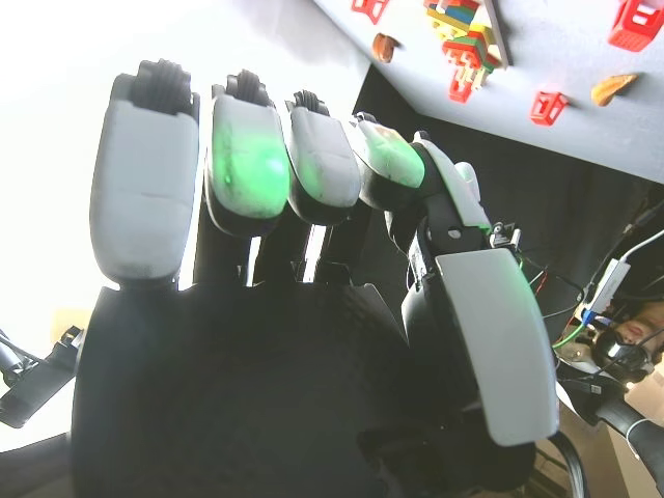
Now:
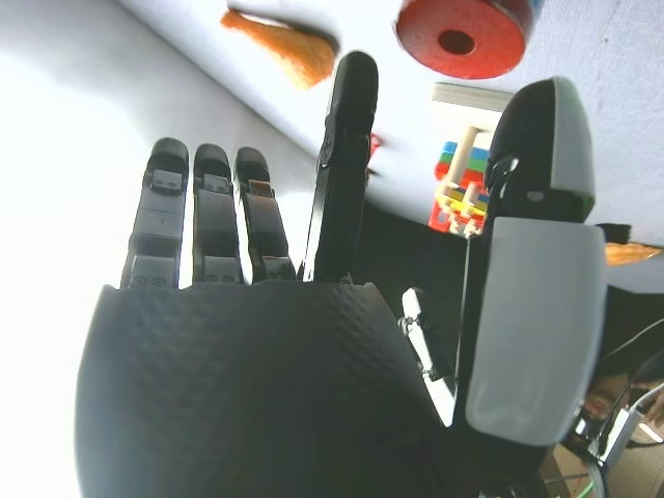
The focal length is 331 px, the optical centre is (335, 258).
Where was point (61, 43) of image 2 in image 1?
out of view
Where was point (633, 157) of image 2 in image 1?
out of view
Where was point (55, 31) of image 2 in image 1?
out of view
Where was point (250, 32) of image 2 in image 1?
out of view
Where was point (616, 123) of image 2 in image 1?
out of view
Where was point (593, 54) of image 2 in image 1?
out of view
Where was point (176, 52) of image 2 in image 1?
out of view
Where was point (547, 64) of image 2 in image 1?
out of view
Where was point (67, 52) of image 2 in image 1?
out of view
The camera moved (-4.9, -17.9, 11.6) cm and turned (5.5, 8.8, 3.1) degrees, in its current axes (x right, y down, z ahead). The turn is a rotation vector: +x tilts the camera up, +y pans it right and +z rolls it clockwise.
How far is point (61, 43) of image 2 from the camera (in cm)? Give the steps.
Match in image 1: out of view, so can't triangulate
Depth by eye: about 24.9 cm
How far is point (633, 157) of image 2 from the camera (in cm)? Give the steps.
Match in image 1: out of view, so can't triangulate
Depth by eye: about 19.1 cm
